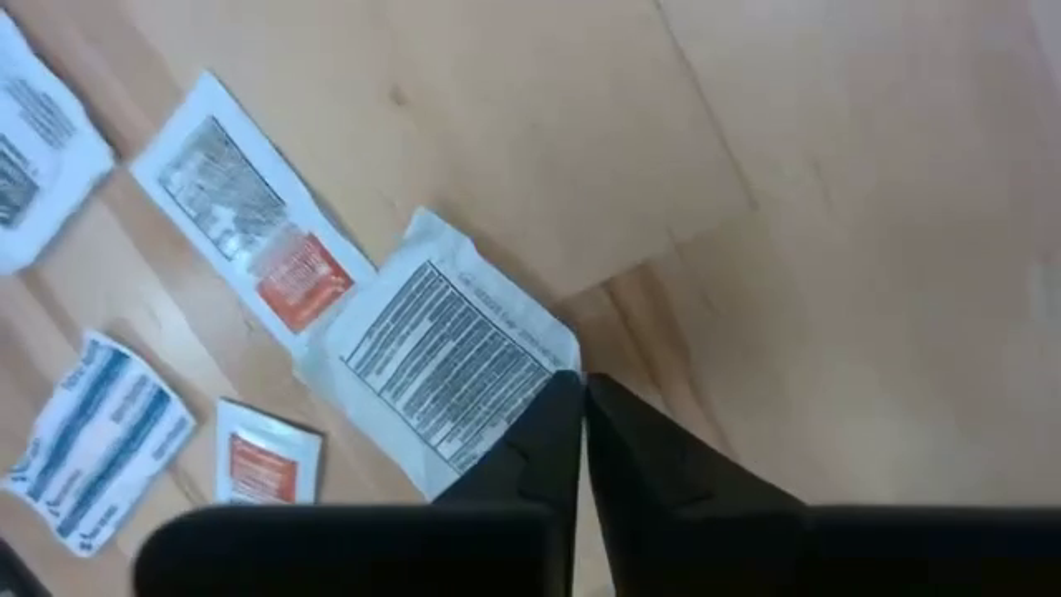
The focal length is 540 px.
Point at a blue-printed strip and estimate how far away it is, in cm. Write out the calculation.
Pixel: (92, 433)
Opposite edges: (45, 407), (147, 486)
Size in the image = √((147 - 45)² + (486 - 407)²) = 129 px
Physical size ≈ 3.9 cm
Distance from the camera = focal length × physical size / size in the image = 540 × 3.9 / 129 = 16.3 cm
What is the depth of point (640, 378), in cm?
10.7
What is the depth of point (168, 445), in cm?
15.2
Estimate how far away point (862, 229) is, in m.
0.087
